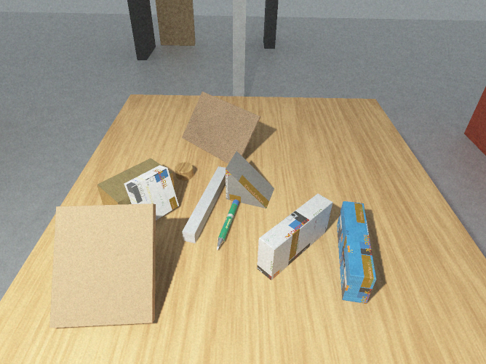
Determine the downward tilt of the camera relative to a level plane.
39°
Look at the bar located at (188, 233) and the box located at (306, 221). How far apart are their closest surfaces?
10.8 cm
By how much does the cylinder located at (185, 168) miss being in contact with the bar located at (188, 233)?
4.7 cm
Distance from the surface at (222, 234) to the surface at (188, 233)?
5.3 cm
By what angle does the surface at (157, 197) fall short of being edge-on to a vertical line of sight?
15°
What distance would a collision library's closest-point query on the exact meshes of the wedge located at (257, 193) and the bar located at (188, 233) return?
1.5 cm
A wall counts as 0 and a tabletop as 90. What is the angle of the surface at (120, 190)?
90°
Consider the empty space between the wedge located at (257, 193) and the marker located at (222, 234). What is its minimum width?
0.6 cm
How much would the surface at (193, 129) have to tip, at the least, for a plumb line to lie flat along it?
37°
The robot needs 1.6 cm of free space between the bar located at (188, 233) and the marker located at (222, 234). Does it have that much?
Yes
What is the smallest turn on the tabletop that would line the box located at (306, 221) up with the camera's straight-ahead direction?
45°
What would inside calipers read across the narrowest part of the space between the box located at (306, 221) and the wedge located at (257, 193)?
7.8 cm
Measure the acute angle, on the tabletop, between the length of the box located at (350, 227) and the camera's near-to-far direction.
9°
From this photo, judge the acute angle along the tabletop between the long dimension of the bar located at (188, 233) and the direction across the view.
75°
